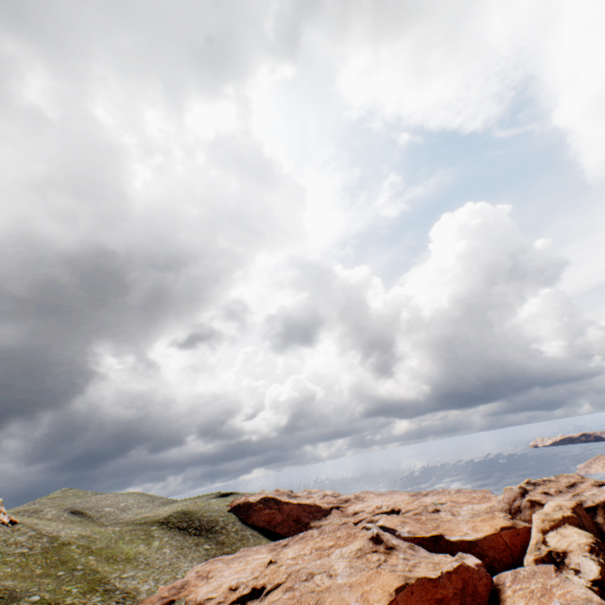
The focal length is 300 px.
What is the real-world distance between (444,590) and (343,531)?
1034 inches

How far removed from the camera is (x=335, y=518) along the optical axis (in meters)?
75.9

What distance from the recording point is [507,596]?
1578 inches

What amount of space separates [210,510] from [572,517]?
75.1 meters

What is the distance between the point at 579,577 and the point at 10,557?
87741 millimetres

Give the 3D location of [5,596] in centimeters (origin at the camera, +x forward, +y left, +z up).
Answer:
(4131, 4060, -4022)

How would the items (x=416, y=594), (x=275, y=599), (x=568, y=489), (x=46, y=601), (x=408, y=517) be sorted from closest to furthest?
(x=416, y=594)
(x=275, y=599)
(x=46, y=601)
(x=408, y=517)
(x=568, y=489)

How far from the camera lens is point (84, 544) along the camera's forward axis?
57438 mm

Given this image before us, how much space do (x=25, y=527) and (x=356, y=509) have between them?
72.1 metres

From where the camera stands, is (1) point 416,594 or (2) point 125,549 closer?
(1) point 416,594

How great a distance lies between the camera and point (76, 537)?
5941 cm

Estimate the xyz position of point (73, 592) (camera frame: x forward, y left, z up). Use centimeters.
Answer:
(4400, 3334, -4214)

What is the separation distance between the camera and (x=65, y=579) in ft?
153

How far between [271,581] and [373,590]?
15.1 meters

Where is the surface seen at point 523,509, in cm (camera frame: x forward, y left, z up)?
(6531, -4766, -4460)

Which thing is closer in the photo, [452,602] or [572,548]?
[452,602]

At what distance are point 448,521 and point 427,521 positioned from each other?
4118mm

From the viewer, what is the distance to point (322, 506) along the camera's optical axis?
7906cm

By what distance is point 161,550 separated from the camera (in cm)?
5772

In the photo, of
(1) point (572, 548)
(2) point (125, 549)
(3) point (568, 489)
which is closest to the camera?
(1) point (572, 548)

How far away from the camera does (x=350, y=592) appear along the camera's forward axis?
37375mm

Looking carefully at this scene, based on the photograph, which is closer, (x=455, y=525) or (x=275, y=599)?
(x=275, y=599)

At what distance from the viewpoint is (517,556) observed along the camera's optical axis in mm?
51500
